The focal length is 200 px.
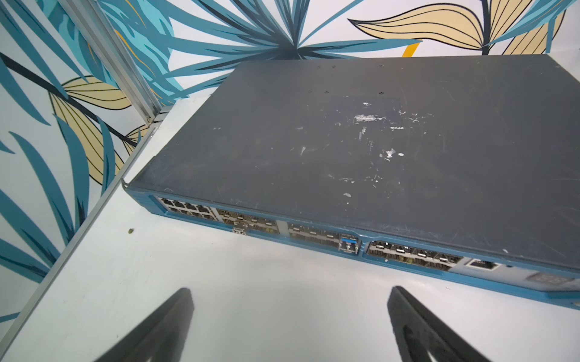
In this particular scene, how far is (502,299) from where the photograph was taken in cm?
14.6

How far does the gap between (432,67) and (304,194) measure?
26.0 centimetres

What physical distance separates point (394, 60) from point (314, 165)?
0.23 m

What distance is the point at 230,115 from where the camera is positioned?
26.2 cm

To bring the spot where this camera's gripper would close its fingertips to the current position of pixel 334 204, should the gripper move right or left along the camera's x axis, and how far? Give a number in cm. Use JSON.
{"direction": "right", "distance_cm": 3.6}

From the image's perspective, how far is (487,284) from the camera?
14.8 cm

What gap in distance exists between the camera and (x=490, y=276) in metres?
0.14

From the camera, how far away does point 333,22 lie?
339 mm

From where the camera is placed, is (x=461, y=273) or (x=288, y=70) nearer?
(x=461, y=273)

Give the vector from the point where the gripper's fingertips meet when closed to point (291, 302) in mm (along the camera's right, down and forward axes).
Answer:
(1, 41, 67)

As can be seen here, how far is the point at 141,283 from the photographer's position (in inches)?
7.34

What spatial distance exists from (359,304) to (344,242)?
0.05 meters

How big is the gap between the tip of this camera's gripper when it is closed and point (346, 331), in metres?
0.08

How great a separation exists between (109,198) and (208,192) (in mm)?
179

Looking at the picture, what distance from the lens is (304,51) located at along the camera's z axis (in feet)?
1.21

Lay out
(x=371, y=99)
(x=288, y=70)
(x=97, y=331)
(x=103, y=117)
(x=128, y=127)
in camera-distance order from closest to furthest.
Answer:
1. (x=97, y=331)
2. (x=371, y=99)
3. (x=288, y=70)
4. (x=103, y=117)
5. (x=128, y=127)

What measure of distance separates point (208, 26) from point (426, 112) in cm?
35.3

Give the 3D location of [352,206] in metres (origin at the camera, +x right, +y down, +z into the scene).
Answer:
(0.049, 0.019, 0.159)

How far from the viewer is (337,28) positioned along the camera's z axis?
345 millimetres

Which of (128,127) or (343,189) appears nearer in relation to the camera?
(343,189)

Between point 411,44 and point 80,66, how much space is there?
0.55 meters

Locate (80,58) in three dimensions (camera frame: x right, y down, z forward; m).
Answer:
(-0.327, -0.178, 0.317)

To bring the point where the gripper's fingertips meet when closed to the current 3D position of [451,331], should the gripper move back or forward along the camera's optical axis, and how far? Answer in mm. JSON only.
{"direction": "back", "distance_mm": 28}

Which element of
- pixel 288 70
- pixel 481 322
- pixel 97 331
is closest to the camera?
pixel 481 322

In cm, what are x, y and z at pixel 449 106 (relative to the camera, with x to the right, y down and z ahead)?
(17.5, -7.6, 22.0)

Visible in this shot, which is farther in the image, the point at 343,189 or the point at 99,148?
the point at 99,148

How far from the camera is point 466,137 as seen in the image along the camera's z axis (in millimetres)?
189
